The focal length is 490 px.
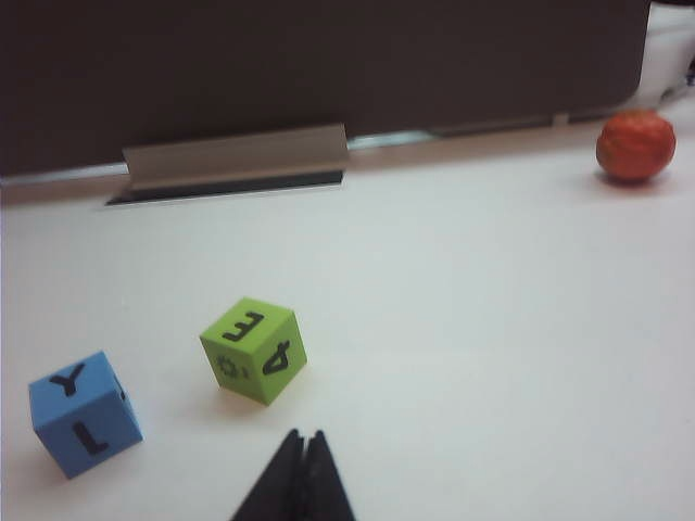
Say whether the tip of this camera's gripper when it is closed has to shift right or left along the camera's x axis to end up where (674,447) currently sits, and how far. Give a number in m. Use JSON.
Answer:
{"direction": "right", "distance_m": 0.193}

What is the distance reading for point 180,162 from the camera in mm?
800

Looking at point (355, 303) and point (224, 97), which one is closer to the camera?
point (355, 303)

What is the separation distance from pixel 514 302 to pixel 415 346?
9.6 cm

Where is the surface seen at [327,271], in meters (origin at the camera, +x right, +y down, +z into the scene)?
(-0.027, 0.013, 0.499)

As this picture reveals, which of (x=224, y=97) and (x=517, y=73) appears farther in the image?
(x=224, y=97)

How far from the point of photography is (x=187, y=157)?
2.603 feet

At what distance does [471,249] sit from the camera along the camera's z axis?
494 mm

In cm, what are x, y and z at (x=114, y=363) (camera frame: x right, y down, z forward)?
(-20.6, 9.0, 42.8)

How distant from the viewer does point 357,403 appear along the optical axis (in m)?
0.347

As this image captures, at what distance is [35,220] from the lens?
0.750 meters

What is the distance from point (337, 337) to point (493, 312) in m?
0.131

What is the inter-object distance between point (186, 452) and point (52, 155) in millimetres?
728

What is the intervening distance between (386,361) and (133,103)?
0.633m

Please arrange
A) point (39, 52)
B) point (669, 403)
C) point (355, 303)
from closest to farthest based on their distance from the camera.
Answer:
point (669, 403) < point (355, 303) < point (39, 52)

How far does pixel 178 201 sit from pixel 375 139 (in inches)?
12.95

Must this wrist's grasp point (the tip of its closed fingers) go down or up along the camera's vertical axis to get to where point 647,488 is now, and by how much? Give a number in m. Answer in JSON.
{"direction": "down", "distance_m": 0.087}

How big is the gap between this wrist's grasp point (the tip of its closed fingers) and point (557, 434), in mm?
255

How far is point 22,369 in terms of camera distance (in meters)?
0.440

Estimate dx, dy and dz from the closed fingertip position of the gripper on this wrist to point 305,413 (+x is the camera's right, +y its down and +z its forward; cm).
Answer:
(-2.5, 7.1, 25.1)

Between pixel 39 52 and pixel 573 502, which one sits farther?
pixel 39 52

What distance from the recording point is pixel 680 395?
0.312m

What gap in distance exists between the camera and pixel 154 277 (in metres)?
0.545

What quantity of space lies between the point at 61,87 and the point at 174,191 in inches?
9.62

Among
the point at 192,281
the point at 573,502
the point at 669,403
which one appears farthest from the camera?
the point at 192,281

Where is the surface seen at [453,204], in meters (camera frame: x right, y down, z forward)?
(0.118, -0.064, 0.584)

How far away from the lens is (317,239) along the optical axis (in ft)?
1.842
